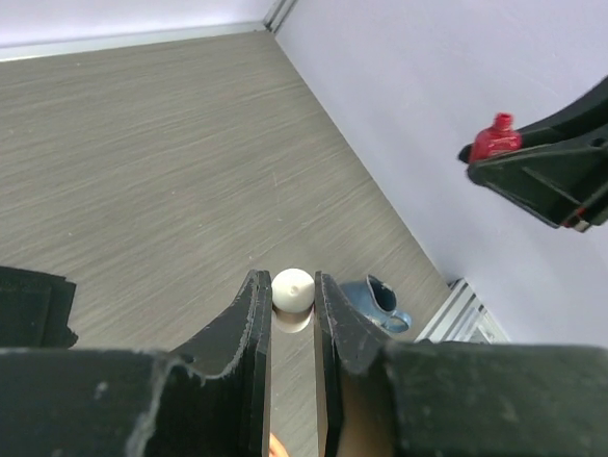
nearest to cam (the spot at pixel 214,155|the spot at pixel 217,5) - The spot at pixel 214,155.
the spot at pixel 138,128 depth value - 627mm.
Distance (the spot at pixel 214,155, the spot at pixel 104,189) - 190mm.
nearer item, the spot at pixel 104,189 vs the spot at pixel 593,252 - The spot at pixel 104,189.
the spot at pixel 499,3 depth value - 654mm.
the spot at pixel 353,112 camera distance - 907mm.
